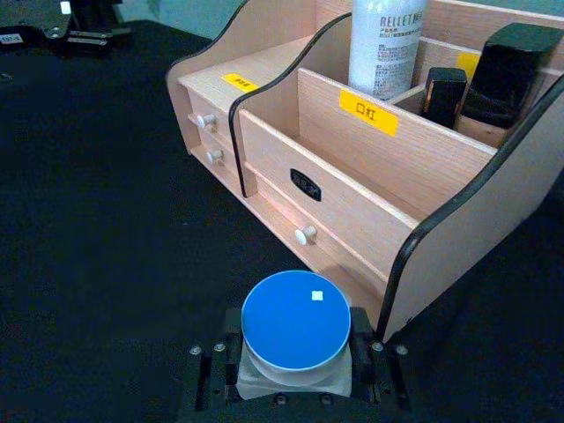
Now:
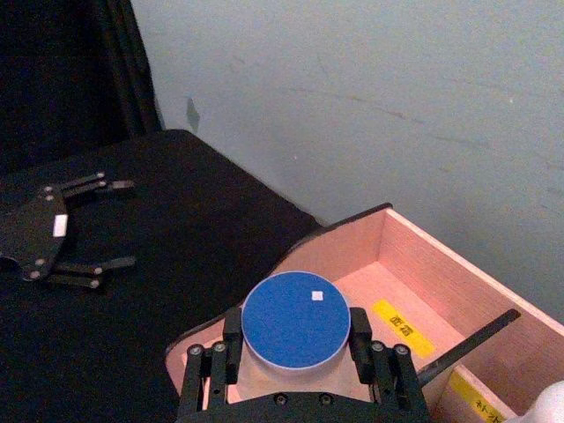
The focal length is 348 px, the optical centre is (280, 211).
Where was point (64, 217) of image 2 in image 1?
[67, 3]
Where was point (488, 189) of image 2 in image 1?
out of view
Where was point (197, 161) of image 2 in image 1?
[163, 37]
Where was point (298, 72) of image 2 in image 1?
out of view
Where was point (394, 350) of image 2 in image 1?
on the gripper
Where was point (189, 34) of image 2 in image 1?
out of view
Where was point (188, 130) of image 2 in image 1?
[148, 19]
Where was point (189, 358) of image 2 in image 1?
on the gripper
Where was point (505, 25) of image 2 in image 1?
out of view
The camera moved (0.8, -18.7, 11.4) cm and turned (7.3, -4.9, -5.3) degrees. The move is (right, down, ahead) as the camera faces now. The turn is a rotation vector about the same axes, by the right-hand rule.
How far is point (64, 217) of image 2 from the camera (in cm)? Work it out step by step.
In image 1: (67, 3)
Lens distortion: small
Corrected for the turn = (67, 3) rotated by (-7.3, 4.9, 5.3) degrees = (134, 51)
Parallax in y = 51 − 217 = -166 px
Pixels from centre = 51 − 211 = -160 px
Depth = (focal length × move down − pixels from centre × move ahead) ÷ parallax = (348 × (-18.7) − (-160) × 11.4) ÷ (-166) = (-6507.6 − (-1824)) ÷ (-166) = -4683.6 ÷ (-166) = 28.2 cm
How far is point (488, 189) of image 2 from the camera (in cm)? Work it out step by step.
In image 1: out of view, so can't triangulate
Depth ≈ 26.7 cm
